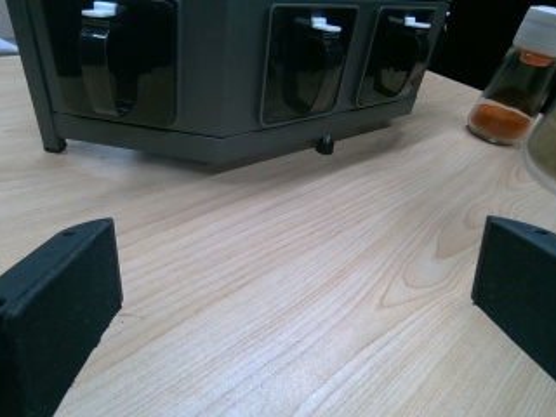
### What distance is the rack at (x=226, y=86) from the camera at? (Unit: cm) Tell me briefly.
Around 22.8 cm.

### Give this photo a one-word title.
Seasonings

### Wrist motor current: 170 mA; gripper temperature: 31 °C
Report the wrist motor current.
The wrist motor current is 170 mA.

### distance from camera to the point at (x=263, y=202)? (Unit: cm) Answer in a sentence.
The camera is 26.6 cm from the point at (x=263, y=202).

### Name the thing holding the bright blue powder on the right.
A jar, but the powder is orange-red.

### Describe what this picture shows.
A robot gripper's two dark jaws reach over a light wood-grain surface, with a dark rack of black, handled containers behind and spice jars at the right.

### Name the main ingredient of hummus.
Chickpeas

